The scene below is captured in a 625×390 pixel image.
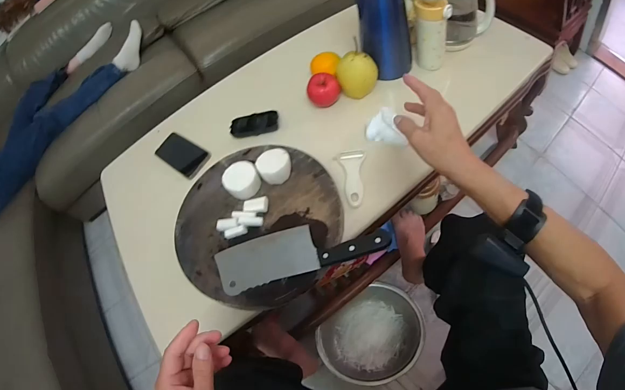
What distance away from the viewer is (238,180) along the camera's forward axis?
0.565 meters

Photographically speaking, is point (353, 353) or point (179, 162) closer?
point (179, 162)

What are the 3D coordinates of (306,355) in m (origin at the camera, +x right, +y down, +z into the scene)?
(-0.021, 0.405, 0.766)

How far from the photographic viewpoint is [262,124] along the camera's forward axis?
71.6 centimetres

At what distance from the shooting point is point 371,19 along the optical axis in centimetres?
62.4

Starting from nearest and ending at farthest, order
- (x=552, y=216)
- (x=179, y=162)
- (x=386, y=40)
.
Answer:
(x=552, y=216) < (x=386, y=40) < (x=179, y=162)

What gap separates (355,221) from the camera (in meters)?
0.566

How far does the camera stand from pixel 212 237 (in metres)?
0.566

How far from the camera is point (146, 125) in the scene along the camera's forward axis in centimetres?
109.3

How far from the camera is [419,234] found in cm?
85.0

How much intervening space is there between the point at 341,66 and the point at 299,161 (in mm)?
237

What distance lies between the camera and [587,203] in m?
0.901

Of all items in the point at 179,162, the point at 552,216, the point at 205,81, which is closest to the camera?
the point at 552,216

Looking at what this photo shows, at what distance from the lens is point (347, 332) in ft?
2.931

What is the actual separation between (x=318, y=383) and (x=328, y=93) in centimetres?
79.3

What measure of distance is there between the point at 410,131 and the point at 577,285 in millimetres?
267

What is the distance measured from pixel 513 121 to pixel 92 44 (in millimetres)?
1942

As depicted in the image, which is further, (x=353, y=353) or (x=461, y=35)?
(x=353, y=353)

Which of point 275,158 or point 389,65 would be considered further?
point 389,65

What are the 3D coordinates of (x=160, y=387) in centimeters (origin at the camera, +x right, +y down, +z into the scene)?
(-15.2, 19.0, 26.0)

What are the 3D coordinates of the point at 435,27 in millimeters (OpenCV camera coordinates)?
(256, -353, 599)

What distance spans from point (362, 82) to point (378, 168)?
209mm

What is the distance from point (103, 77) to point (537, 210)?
1439 millimetres
